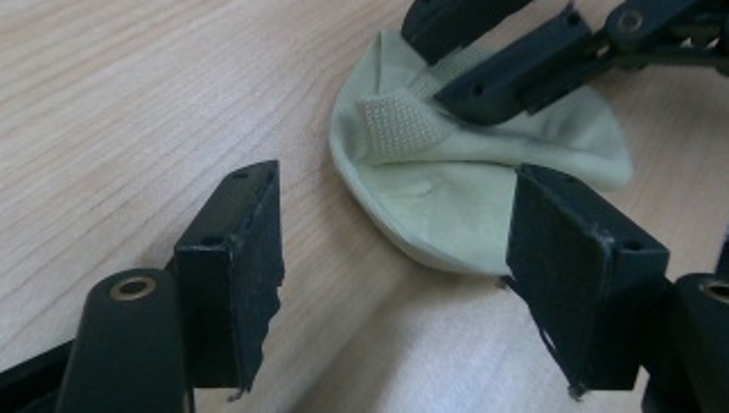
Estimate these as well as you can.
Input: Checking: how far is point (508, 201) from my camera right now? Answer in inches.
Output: Its depth is about 5.7 in.
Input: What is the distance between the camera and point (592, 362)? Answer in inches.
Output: I'd estimate 2.9 in.
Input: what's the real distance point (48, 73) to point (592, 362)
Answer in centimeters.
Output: About 14.5 cm.
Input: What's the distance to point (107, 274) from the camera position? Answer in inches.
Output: It's 4.4 in away.
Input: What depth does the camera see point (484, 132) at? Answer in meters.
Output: It's roughly 0.145 m from the lens.
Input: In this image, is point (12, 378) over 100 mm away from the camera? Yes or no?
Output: No.
